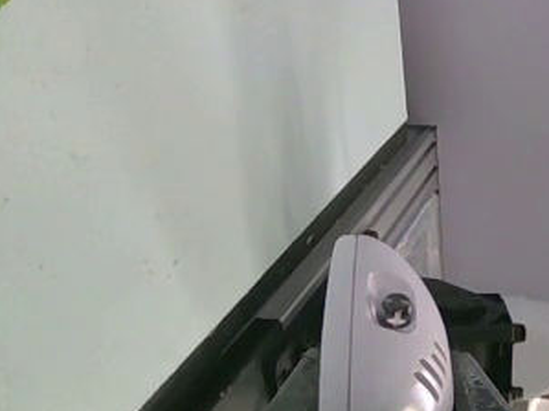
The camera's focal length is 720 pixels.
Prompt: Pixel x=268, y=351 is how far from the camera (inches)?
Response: The depth is 18.9 inches.

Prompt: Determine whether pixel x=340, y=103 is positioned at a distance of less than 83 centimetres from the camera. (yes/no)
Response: yes

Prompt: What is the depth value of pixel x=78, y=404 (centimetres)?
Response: Depth: 34.2 centimetres.

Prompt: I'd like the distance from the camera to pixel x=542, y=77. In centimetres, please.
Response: I'd estimate 70.8 centimetres.

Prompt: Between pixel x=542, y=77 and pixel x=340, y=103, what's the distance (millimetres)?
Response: It comes to 261 millimetres.

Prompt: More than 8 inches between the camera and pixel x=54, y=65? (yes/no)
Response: yes

